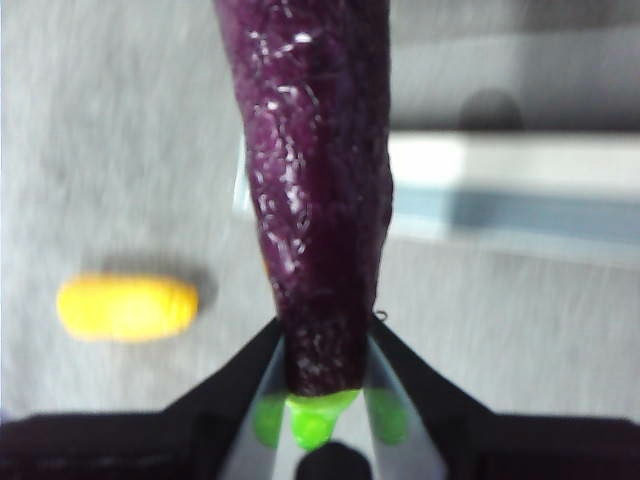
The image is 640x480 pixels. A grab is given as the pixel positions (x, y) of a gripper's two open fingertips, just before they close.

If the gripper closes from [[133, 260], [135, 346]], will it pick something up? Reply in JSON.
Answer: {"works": true}

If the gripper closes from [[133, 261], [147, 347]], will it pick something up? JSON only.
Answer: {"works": true}

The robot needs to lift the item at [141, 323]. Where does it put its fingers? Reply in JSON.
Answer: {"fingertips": [[138, 262], [143, 345]]}

